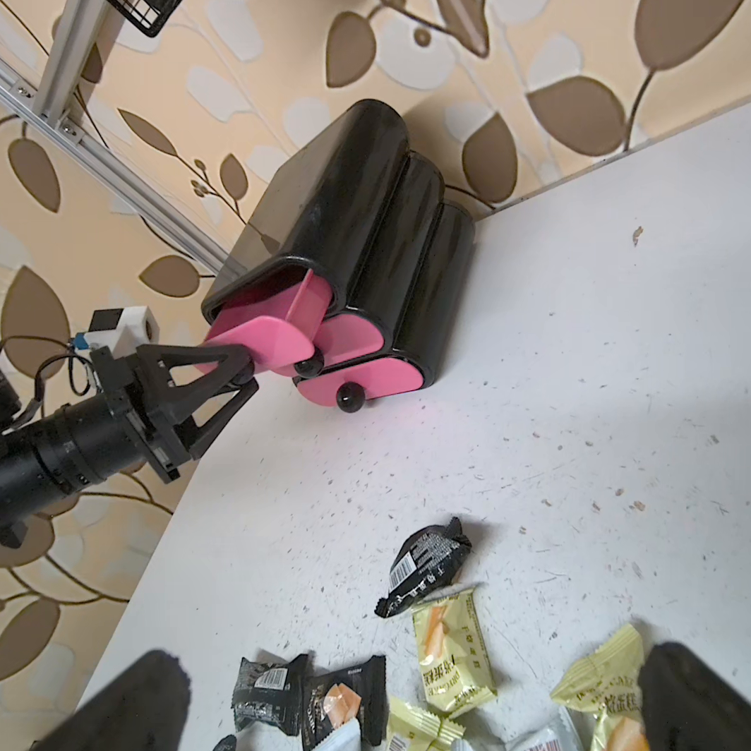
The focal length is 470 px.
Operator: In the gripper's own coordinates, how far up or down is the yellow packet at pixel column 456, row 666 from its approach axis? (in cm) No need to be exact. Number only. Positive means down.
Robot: 17
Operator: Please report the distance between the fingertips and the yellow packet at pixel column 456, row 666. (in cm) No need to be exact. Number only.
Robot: 22
